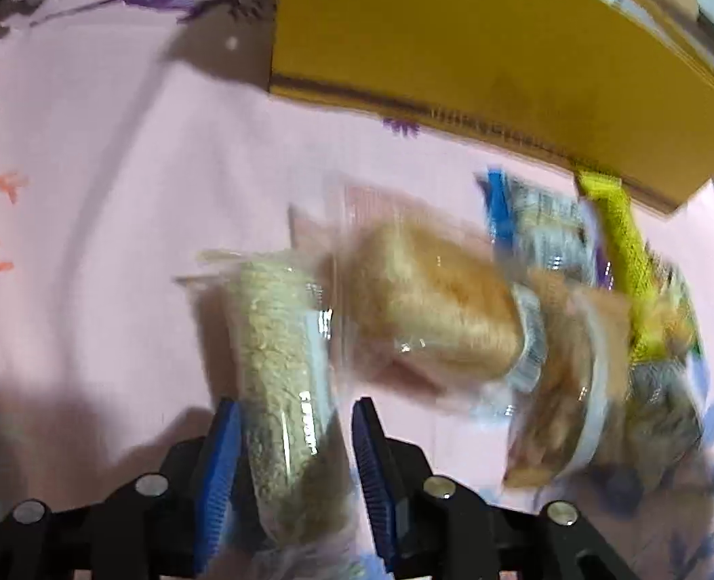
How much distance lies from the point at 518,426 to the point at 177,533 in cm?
14.3

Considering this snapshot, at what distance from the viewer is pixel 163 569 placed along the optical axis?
58 millimetres

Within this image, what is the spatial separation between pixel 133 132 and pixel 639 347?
27.8 centimetres

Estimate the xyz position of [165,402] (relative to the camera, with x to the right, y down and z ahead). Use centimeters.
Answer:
(-6.7, 4.0, 13.2)

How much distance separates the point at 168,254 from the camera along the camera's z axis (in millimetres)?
158

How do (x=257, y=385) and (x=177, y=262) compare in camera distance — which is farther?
(x=177, y=262)

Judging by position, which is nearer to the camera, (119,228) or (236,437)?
(236,437)

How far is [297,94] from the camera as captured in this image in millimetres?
214

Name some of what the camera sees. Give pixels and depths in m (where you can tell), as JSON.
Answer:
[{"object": "wrapped cake", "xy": [431, 305], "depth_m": 0.130}, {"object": "pink tablecloth", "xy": [58, 278], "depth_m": 0.140}, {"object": "clear-wrapped sesame bar", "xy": [285, 373]}]

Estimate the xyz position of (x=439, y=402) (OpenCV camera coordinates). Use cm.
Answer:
(3.3, 4.4, 15.9)

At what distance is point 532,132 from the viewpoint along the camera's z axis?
0.737 ft

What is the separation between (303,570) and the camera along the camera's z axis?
0.105 m

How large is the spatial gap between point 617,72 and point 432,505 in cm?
22.9

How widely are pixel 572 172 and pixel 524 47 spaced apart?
0.349 ft

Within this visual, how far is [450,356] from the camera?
13.1cm

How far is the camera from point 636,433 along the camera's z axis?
143mm

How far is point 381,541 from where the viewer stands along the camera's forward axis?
7.6 centimetres

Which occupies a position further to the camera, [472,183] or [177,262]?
[472,183]
